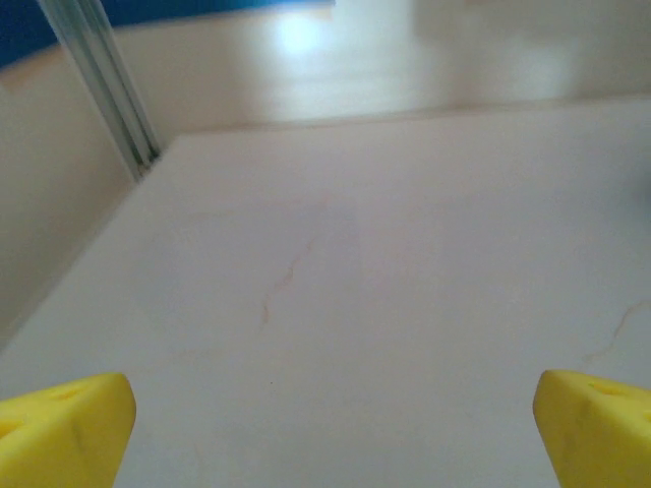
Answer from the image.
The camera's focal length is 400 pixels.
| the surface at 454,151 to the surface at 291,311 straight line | 24 centimetres |
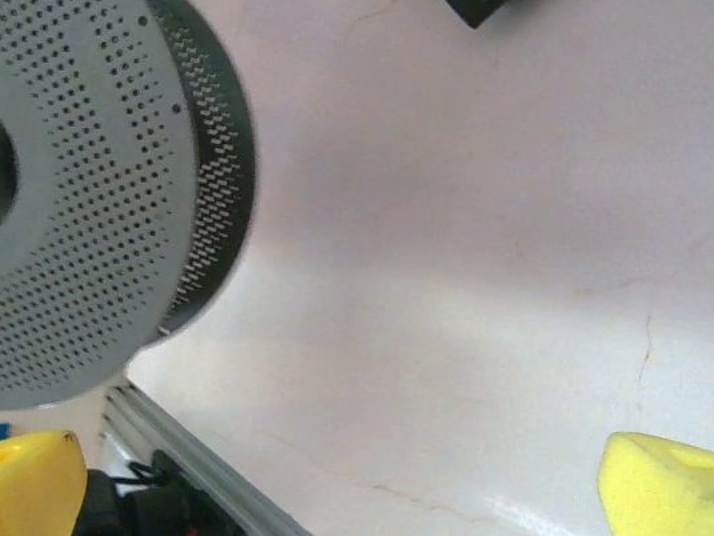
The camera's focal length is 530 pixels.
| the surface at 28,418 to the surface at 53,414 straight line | 3 centimetres |
